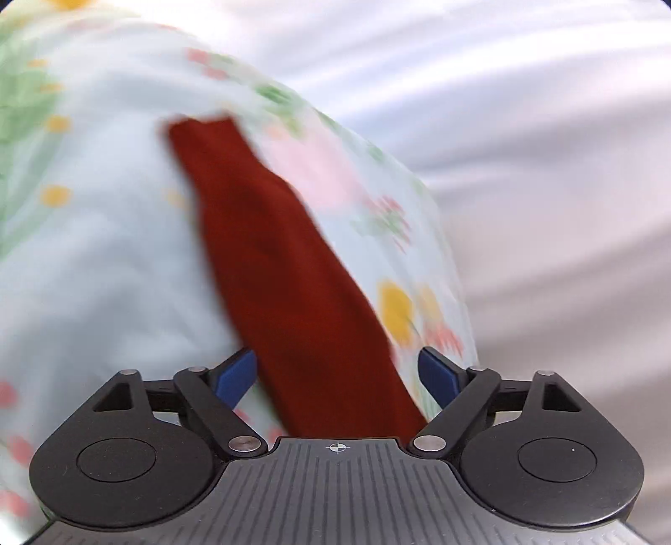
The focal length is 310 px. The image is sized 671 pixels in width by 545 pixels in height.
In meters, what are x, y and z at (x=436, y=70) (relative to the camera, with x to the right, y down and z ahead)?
(0.144, -0.298, 0.363)

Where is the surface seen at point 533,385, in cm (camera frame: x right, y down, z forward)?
(6.2, 3.4, 8.1)

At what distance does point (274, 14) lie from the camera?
269 millimetres

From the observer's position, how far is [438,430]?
0.065m

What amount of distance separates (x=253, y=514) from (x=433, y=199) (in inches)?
20.65

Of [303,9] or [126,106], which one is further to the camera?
[303,9]

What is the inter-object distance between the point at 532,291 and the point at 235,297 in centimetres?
44.2

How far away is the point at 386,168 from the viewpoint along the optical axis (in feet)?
1.227

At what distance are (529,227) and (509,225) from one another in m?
0.034

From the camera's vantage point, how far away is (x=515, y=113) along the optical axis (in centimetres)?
38.2

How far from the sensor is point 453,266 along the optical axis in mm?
451

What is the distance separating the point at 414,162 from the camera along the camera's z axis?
48.4cm

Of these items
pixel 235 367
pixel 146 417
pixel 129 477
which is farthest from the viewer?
pixel 235 367

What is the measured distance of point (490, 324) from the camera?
46.1 cm

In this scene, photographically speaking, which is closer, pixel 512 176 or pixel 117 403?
pixel 117 403

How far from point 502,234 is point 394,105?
26.4 cm

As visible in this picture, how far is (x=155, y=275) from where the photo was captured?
12.7cm

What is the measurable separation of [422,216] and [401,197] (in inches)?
2.15

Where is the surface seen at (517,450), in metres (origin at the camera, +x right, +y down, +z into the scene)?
(0.039, 0.038, 0.053)

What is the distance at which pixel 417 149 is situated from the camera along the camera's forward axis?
18.70 inches

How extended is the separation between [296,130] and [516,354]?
0.449m

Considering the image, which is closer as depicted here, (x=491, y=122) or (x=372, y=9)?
(x=372, y=9)

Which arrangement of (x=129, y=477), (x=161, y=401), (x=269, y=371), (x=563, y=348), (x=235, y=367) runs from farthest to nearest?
(x=563, y=348), (x=269, y=371), (x=235, y=367), (x=161, y=401), (x=129, y=477)
